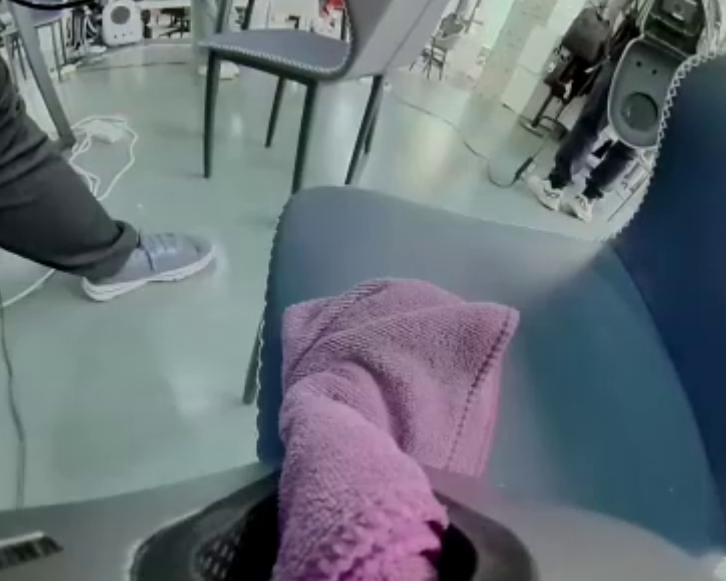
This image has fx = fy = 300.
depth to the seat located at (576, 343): 206mm.
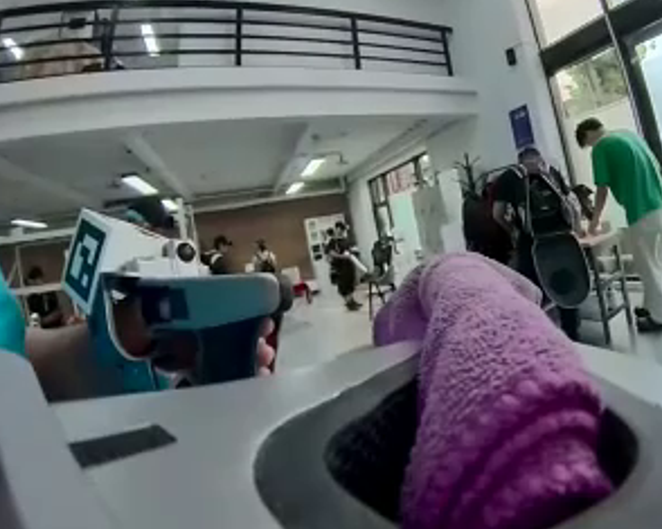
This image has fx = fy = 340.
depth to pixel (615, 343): 1899mm.
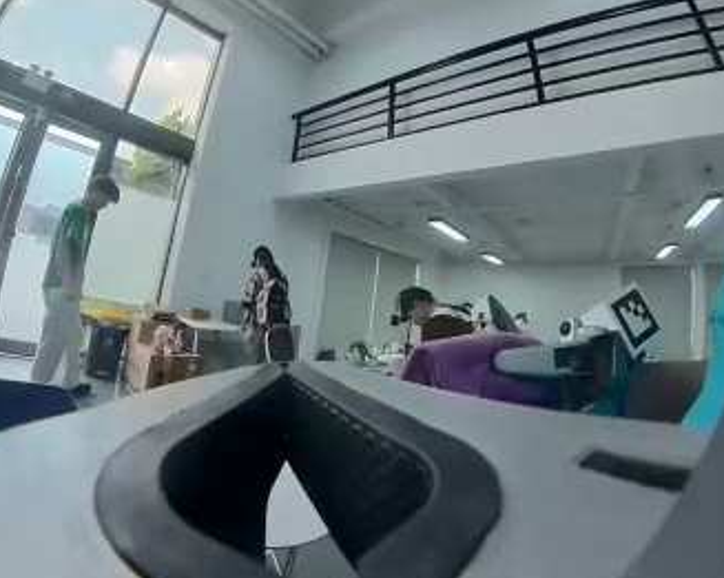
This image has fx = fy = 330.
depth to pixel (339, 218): 5306mm.
